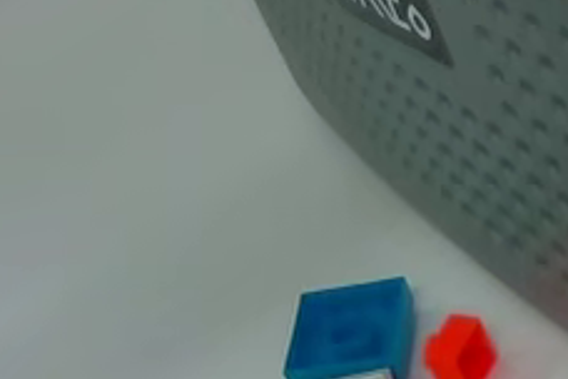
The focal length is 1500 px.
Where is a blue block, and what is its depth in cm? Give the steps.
Position in the image: (355, 330)
Opposite edges: (291, 333), (413, 330)
Span in pixels = √((413 − 291)² + (333 − 330)²) = 122 px
Physical span ≈ 3.4 cm
Distance from the camera = focal length × physical span ÷ span in pixels = 1500 × 3.4 ÷ 122 = 41.8 cm
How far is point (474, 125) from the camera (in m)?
0.344
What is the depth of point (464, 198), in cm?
38.0
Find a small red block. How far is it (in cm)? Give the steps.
Position in the image: (459, 355)
Opposite edges: (437, 335), (486, 377)
Span in pixels = √((486 − 437)² + (377 − 335)²) = 65 px
Physical span ≈ 1.7 cm
Distance from the camera = focal length × physical span ÷ span in pixels = 1500 × 1.7 ÷ 65 = 39.2 cm
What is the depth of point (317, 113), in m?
0.510
